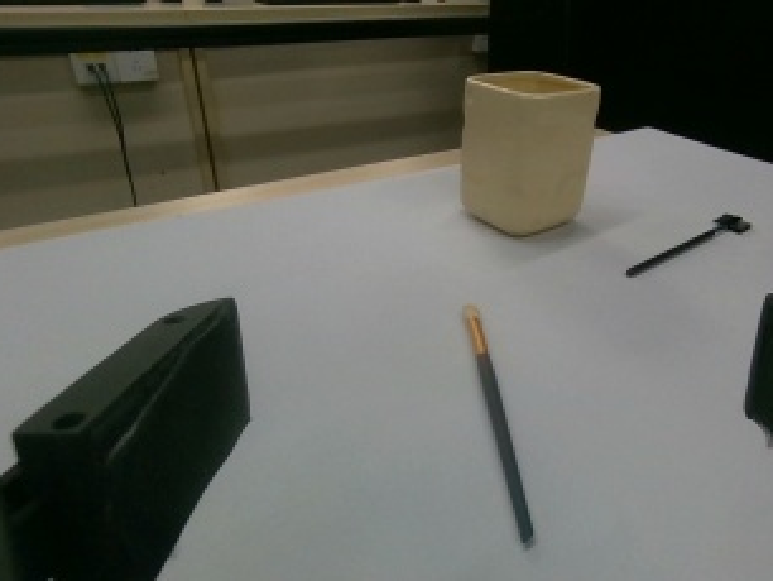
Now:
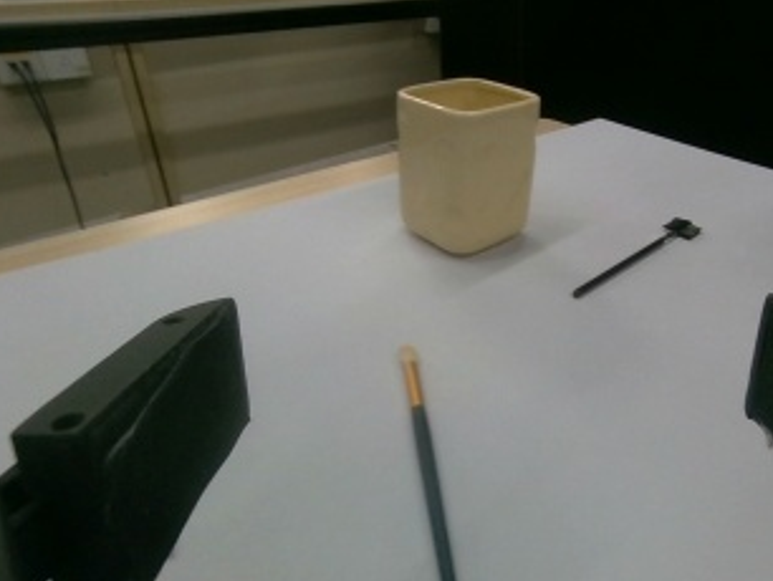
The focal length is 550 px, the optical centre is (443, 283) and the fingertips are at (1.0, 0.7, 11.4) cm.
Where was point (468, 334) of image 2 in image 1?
[527, 301]
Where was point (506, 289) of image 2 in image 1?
[562, 266]
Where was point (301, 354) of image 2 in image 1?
[367, 309]
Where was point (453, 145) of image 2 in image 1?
[518, 126]
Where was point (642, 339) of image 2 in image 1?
[695, 315]
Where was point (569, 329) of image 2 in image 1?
[624, 304]
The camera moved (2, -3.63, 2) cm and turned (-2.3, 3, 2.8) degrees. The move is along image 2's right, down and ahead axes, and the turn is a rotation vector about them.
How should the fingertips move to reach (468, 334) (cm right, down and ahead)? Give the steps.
Match in image 1: (527, 301)
Lens distortion: small
Without the rotation = (527, 301) rotated by (2.3, -3, -2.8) degrees = (498, 275)
Parallax in y = 275 - 334 = -59 px
Pixels from centre = 275 - 283 = -8 px
Depth = (focal length × move down - pixels from centre × move ahead) / parallax = (550 × (-3.63) - (-8) × 2) / (-59) = (-1996.5 - (-16)) / (-59) = -1980.5 / (-59) = 33.6 cm
Right of the camera = (x - centre x) × depth / focal length = (468 - 443) × 33.6 / 550 = 1.5 cm
Down from the camera = (y - centre y) × depth / focal length = (334 - 283) × 33.6 / 550 = 3.1 cm
Offset = (right, down, depth) - fingertips = (1.5, 3.1, 33.6) - (1.0, 0.7, 11.4) = (0.5, 2.4, 22.2) cm
Between the fingers? no
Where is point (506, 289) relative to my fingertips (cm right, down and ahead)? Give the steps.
Match in image 1: (562, 266)
Lens distortion: small
Without the rotation = (562, 266) rotated by (2.3, -3, -2.8) degrees = (531, 239)
Parallax in y = 239 - 289 = -50 px
Pixels from centre = 239 - 283 = -44 px
Depth = (focal length × move down - pixels from centre × move ahead) / parallax = (550 × (-3.63) - (-44) × 2) / (-50) = (-1996.5 - (-88)) / (-50) = -1908.5 / (-50) = 38.2 cm
Right of the camera = (x - centre x) × depth / focal length = (506 - 443) × 38.2 / 550 = 4.4 cm
Down from the camera = (y - centre y) × depth / focal length = (289 - 283) × 38.2 / 550 = 0.4 cm
Offset = (right, down, depth) - fingertips = (4.4, 0.4, 38.2) - (1.0, 0.7, 11.4) = (3.4, -0.3, 26.8) cm
Between the fingers? no
